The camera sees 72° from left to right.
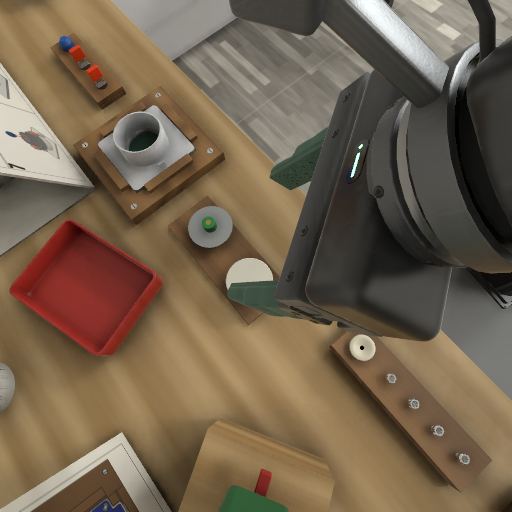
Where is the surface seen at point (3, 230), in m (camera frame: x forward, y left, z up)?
(0.427, 0.304, 0.031)

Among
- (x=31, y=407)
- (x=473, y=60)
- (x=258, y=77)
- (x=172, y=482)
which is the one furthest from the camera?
(x=258, y=77)

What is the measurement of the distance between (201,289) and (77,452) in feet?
0.654

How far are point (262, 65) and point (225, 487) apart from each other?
1523 millimetres

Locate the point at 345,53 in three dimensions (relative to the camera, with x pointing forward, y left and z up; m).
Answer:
(1.446, -0.366, 0.828)

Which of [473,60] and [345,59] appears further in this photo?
[345,59]

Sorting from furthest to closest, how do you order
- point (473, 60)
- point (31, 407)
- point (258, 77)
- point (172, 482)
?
1. point (258, 77)
2. point (31, 407)
3. point (172, 482)
4. point (473, 60)

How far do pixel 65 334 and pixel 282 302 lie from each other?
295mm

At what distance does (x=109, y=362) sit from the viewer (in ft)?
1.227

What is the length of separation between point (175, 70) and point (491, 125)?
1.631 feet

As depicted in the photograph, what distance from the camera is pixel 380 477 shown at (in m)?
0.327

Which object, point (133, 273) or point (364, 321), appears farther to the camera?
point (133, 273)

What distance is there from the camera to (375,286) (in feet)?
0.372

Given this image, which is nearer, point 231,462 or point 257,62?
point 231,462

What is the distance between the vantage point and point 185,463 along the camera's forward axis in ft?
1.116

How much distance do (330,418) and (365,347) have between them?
78mm

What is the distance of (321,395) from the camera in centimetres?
35.2

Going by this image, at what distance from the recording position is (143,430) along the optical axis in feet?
1.153

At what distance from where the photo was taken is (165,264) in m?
0.404

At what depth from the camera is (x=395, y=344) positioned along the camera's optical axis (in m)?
0.362

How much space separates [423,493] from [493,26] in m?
0.374

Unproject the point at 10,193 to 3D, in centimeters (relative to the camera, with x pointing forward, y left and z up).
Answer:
(44.2, 30.7, 7.8)

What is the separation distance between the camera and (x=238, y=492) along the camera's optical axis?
213 millimetres
